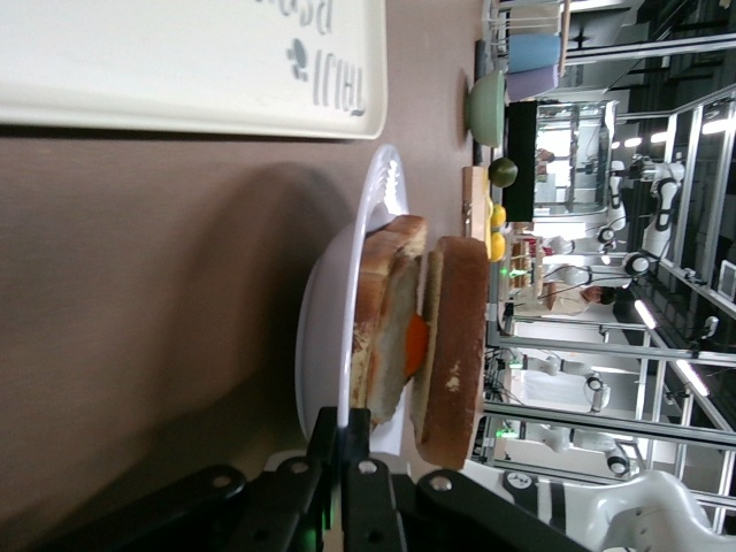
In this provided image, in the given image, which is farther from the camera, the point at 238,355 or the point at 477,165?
the point at 477,165

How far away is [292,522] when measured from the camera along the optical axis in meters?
0.092

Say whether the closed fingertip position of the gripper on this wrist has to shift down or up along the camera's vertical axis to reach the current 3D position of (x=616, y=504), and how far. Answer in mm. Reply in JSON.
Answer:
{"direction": "down", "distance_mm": 288}

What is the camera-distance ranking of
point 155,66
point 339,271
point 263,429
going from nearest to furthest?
point 155,66 → point 339,271 → point 263,429

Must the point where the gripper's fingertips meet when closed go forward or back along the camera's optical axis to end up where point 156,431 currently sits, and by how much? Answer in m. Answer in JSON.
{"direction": "back", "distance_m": 0.020}

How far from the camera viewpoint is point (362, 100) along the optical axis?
30.2 cm

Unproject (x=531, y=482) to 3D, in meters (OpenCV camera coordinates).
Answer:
(0.258, 0.324, 0.713)

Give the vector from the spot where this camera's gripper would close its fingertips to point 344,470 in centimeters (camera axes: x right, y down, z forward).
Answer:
(0.3, -0.9, -4.1)

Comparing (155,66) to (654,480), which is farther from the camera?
(654,480)

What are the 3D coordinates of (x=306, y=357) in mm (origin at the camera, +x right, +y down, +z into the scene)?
(-25, 29, 171)

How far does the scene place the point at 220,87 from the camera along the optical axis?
16.5 centimetres

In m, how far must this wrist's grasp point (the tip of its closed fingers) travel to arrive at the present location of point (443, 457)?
0.047

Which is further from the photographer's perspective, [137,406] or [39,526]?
[137,406]

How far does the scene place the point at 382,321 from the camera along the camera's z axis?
0.182 metres

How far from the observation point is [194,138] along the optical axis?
0.156m

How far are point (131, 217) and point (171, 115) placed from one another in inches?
1.43

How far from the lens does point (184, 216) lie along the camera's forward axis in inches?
6.01

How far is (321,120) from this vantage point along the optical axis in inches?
9.64

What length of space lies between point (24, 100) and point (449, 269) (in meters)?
0.150

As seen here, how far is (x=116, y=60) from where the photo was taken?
0.123 meters

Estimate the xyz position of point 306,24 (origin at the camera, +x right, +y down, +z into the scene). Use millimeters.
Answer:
(-33, -129, 223)

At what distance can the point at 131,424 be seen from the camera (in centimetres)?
13.5

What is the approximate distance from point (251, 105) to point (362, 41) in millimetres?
148

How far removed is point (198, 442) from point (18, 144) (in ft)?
0.362

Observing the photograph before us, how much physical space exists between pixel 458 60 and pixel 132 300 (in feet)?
2.229

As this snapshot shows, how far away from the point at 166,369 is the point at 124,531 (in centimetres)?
6.1

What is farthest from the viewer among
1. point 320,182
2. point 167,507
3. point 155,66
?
point 320,182
